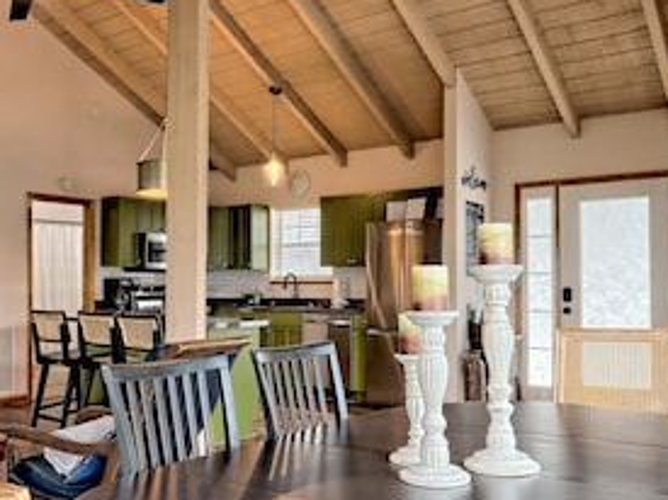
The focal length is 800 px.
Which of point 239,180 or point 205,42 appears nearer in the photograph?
point 205,42

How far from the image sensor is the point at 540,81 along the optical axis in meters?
6.92

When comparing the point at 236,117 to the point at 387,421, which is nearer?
the point at 387,421

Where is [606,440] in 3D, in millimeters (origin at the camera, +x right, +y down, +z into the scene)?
(716, 512, 2252)

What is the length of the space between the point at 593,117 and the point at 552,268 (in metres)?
1.35

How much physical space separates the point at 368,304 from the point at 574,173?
2.16m

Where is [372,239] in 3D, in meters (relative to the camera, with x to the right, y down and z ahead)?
(0.34, -0.10, 7.66)

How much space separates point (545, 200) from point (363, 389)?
2.40 m

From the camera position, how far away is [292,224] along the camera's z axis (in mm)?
9008

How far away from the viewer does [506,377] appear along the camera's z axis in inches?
76.0

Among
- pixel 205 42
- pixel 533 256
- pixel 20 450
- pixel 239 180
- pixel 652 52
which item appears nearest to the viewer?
pixel 20 450

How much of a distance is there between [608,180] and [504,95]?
1.15 m

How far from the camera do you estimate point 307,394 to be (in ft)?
8.24

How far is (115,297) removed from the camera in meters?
8.09

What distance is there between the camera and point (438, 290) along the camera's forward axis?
5.83 feet

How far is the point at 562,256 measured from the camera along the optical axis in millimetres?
7457

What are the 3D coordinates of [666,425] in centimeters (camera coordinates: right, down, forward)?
(95, 51, 246)

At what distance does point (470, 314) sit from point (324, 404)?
520 centimetres

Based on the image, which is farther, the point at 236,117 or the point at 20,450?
the point at 236,117

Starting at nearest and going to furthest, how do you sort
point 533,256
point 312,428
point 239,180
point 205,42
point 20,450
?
point 312,428 → point 20,450 → point 205,42 → point 533,256 → point 239,180

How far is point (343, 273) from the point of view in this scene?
8499 millimetres

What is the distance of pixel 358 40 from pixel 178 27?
2.72 m

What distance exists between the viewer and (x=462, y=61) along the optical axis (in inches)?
268
